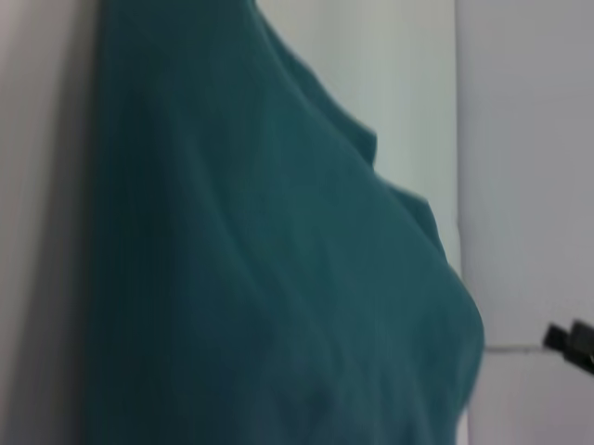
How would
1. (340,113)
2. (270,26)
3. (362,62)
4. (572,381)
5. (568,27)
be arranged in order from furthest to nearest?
(568,27), (572,381), (362,62), (340,113), (270,26)

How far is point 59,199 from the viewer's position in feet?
0.487

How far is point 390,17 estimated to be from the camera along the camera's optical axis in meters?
0.522

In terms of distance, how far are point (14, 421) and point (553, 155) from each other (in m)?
0.804

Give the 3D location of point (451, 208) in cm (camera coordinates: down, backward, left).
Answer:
(-2.5, -77.2, -21.9)

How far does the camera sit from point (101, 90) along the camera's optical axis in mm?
163

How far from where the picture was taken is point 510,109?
84.7 cm

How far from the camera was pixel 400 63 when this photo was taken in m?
0.545

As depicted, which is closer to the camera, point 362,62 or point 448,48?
point 362,62

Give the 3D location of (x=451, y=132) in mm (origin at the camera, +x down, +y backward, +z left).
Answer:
(-137, -824, -233)

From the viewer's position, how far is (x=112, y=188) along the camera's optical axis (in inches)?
6.12

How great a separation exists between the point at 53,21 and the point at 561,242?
0.739 meters

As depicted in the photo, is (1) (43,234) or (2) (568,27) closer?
(1) (43,234)

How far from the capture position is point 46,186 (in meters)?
0.145

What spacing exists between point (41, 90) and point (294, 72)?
0.563ft

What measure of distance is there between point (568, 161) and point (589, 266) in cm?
15.1

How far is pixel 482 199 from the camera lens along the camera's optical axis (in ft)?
2.689

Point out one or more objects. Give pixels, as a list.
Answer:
- shirt (269, 260)
